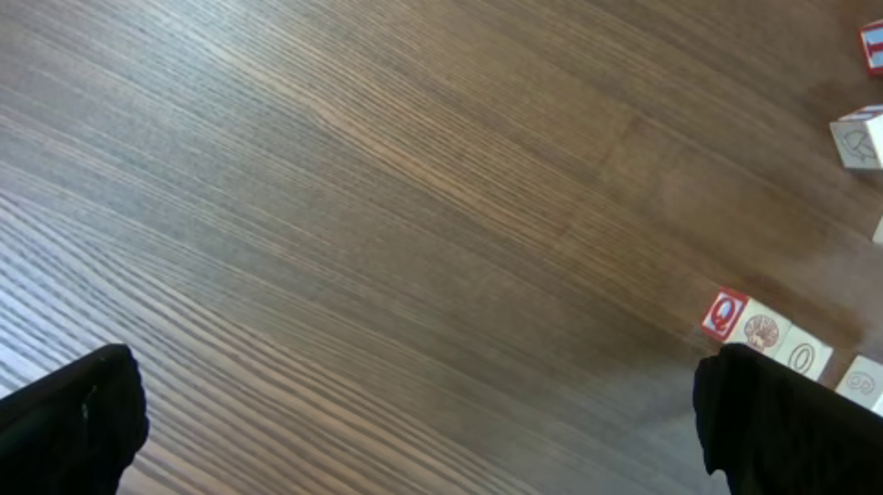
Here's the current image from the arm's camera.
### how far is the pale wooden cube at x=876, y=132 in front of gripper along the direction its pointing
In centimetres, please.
The pale wooden cube at x=876, y=132: 23.8 centimetres.

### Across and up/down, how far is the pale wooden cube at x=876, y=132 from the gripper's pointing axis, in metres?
Move the gripper 0.255 metres to the right and 0.057 metres down.

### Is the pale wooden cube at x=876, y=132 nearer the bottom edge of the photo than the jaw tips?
No.

